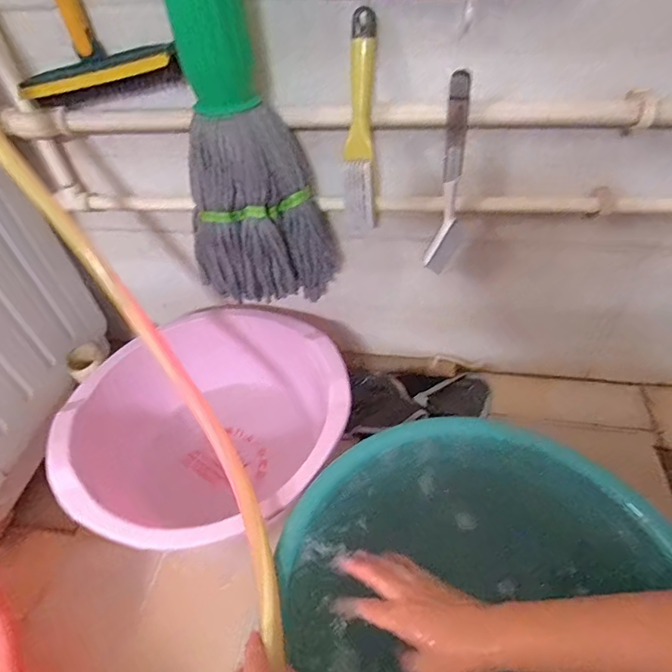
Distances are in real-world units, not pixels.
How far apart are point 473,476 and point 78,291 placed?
668 mm

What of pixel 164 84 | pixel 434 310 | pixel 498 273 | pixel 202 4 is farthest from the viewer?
pixel 434 310

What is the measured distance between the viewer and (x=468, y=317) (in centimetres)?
78.1

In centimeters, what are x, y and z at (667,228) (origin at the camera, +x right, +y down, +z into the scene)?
(43.1, -14.0, 57.7)

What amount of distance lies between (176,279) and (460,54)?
580mm

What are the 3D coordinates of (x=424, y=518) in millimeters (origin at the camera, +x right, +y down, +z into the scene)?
(99, 205, 499)

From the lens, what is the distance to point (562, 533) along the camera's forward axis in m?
0.478

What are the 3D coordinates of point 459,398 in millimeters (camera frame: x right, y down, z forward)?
(222, 112, 794)

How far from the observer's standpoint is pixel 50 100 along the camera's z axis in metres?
0.560

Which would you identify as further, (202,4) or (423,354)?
(423,354)

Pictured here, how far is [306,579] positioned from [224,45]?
0.541 meters

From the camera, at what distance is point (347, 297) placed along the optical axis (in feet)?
2.633

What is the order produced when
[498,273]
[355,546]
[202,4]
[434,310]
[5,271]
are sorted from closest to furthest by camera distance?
[202,4] → [355,546] → [5,271] → [498,273] → [434,310]

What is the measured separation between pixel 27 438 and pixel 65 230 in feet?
1.070

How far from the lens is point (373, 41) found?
46.8cm

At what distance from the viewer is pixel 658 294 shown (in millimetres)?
688

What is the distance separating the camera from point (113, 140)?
62.2cm

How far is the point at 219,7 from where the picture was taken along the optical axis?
16.25 inches

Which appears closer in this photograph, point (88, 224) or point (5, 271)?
point (5, 271)

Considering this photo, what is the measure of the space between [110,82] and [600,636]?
753 millimetres

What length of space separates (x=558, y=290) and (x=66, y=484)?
29.66 inches

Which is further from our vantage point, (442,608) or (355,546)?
(355,546)

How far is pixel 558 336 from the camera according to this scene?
0.783 metres
